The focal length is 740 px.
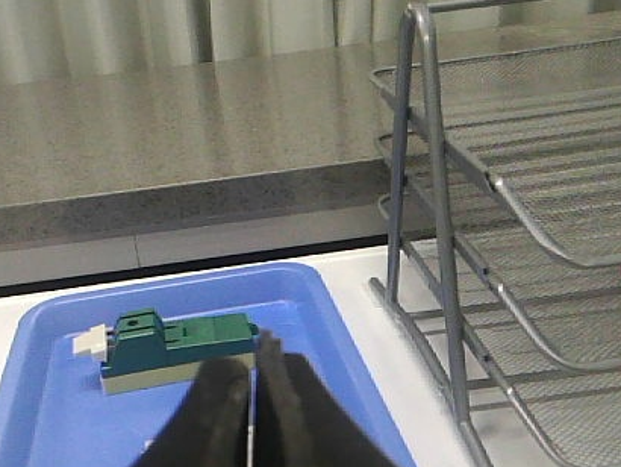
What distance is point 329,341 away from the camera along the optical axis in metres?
0.573

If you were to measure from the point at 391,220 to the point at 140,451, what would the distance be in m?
0.269

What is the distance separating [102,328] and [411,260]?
9.87 inches

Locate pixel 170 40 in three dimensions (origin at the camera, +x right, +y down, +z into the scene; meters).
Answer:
(-0.241, -0.332, 1.262)

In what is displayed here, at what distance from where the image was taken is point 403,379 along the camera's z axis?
566 mm

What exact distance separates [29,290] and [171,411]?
287 millimetres

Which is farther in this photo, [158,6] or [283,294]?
[158,6]

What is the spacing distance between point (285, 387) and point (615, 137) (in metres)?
0.515

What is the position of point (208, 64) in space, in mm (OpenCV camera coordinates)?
(-176, -291, 1271)

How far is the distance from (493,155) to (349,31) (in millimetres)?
807

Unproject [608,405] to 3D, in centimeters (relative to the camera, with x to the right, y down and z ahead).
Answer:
(19.4, 11.2, 50.8)

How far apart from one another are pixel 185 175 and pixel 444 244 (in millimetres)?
350

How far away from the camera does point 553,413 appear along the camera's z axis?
506 mm

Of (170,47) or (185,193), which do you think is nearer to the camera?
(185,193)

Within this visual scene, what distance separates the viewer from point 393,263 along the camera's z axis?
0.636m

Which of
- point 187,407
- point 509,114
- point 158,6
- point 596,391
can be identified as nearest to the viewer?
point 187,407

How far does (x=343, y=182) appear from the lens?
74.4 centimetres

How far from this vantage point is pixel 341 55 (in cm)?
123.7

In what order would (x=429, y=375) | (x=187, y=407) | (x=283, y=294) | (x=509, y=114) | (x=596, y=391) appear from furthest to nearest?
(x=283, y=294) > (x=509, y=114) > (x=429, y=375) > (x=596, y=391) > (x=187, y=407)

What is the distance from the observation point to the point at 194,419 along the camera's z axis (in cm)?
9.5

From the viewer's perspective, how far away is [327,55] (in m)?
1.248

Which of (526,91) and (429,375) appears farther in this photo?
(526,91)

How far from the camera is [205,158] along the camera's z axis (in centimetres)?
78.5
